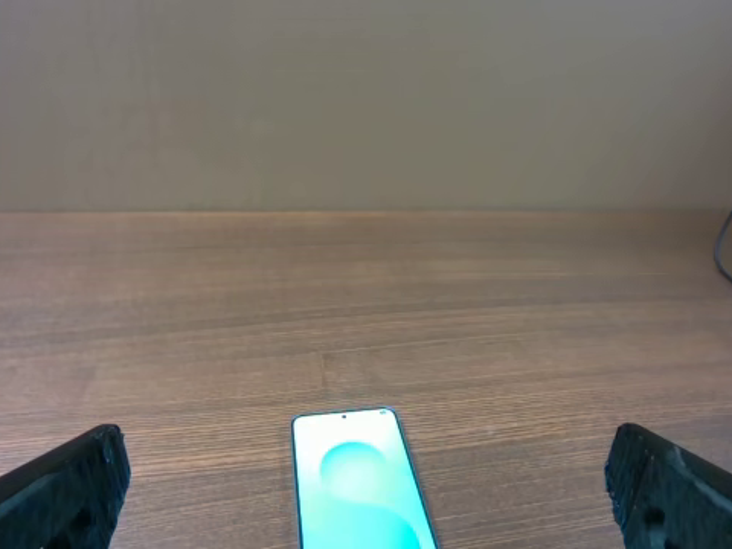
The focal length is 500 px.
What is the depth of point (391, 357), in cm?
39.1
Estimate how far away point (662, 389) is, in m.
0.386
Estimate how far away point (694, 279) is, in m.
0.553
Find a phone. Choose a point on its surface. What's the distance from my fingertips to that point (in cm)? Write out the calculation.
Where the fingertips would meet: pixel (367, 450), depth ≈ 9.5 cm
Phone: pixel (359, 493), depth ≈ 27.5 cm
Forward = object depth - fingertip depth = 27.5 - 9.5 = 18.0 cm
Right of the fingertips ≈ -0.7 cm
Down from the fingertips ≈ 8.8 cm
Total distance = √(forward² + right² + down²) = √(18.0² + (-0.7)² + 8.8²) = 20.0 cm
